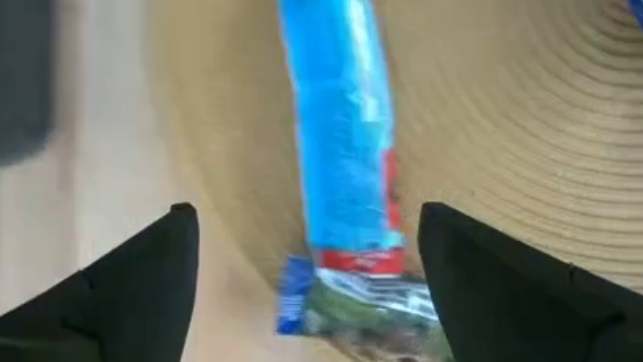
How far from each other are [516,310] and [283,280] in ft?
0.435

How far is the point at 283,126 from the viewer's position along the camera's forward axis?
0.210 metres

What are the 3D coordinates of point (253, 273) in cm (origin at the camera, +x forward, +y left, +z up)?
(22.1, 2.9, -3.9)

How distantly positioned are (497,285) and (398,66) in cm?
13.3

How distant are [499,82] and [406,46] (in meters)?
0.037

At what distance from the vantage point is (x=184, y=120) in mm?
215

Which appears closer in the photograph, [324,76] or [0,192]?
[324,76]

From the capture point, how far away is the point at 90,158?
0.733 ft

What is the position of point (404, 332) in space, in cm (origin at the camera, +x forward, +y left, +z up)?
(19.9, -3.0, -5.6)

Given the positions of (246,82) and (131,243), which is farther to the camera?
(246,82)

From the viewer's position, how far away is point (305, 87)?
186 millimetres

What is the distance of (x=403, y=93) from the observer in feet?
0.661

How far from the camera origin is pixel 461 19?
0.637 feet

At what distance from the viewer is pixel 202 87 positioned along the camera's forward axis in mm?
212

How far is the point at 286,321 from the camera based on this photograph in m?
0.207

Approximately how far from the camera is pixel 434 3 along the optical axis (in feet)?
0.638

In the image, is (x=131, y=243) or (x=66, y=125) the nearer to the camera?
(x=131, y=243)

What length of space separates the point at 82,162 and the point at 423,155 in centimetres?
15.0

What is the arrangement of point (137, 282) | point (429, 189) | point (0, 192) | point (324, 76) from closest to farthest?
point (137, 282) < point (324, 76) < point (429, 189) < point (0, 192)

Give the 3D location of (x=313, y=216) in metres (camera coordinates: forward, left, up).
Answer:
(0.194, 0.003, -0.013)

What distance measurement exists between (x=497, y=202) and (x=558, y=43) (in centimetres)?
6.2

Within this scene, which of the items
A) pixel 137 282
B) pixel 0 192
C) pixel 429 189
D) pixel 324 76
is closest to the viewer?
pixel 137 282

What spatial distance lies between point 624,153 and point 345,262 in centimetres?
10.8
